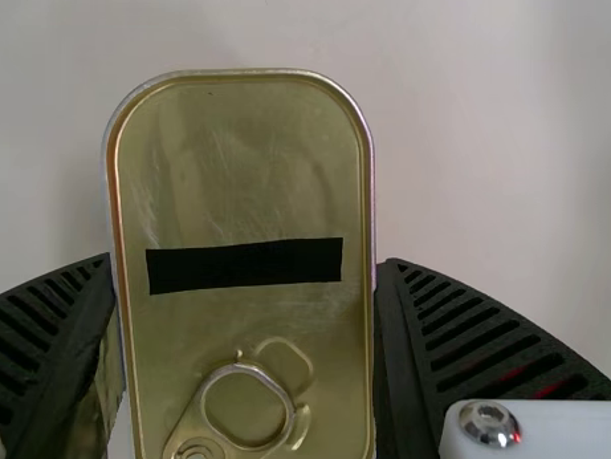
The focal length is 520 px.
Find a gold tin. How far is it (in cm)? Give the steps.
Location: (240, 169)
Edge pixels: (118, 298), (371, 290)
Span in pixels = √((371 - 118)² + (298 - 290)²) = 253 px
Real span ≈ 5.6 cm
Depth = focal length · real span / span in pixels = 520 · 5.6 / 253 = 11.5 cm
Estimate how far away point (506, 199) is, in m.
0.177
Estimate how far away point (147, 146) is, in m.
0.111
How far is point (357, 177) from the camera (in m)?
0.115
